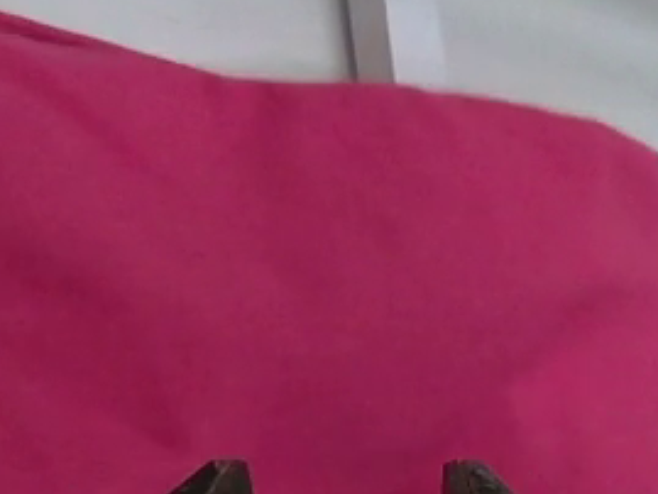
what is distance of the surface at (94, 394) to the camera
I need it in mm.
roughly 270mm
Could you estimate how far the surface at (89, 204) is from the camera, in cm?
roughly 28.2cm
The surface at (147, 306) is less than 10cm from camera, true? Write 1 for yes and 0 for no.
0
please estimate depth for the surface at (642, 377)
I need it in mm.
roughly 377mm
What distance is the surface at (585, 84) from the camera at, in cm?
roughly 44.2cm
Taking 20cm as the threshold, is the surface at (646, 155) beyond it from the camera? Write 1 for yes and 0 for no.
1
